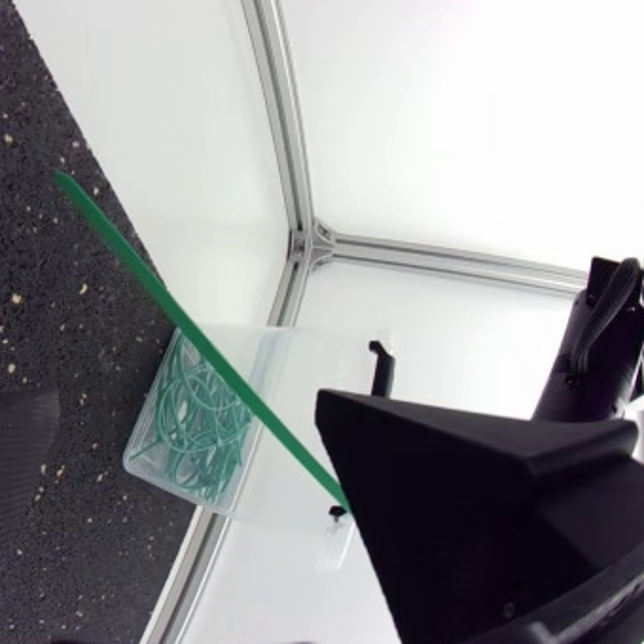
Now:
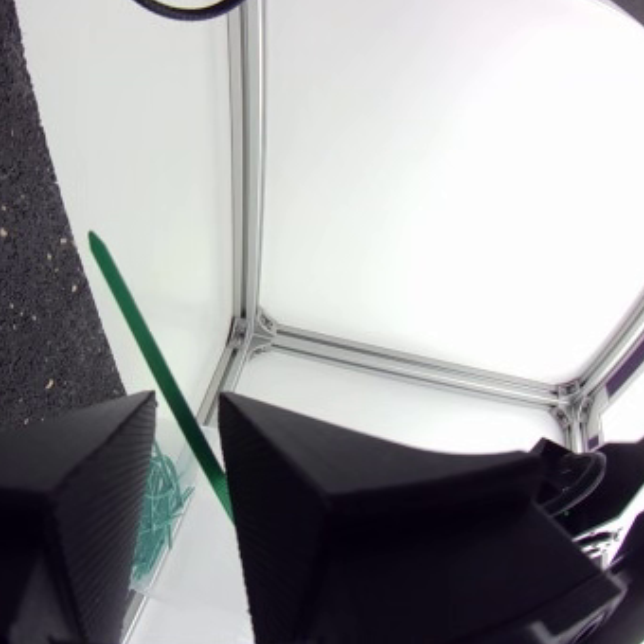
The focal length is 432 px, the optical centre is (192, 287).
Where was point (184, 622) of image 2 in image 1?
[267, 549]
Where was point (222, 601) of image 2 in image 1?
[284, 508]
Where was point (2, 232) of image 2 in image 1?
[7, 138]
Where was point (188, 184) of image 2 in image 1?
[211, 92]
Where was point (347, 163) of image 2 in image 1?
[376, 57]
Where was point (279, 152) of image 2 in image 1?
[305, 55]
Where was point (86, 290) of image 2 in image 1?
[110, 193]
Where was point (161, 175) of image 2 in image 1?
[178, 82]
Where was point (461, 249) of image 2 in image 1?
[508, 134]
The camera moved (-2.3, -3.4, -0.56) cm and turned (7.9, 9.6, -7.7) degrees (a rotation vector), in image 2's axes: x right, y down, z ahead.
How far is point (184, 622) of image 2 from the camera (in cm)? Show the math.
Match in image 1: (267, 549)
Lens distortion: too large to triangulate
Depth: about 49.6 cm
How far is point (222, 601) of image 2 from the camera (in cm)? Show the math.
Match in image 1: (284, 508)
Lens distortion: too large to triangulate
Depth: about 23.4 cm
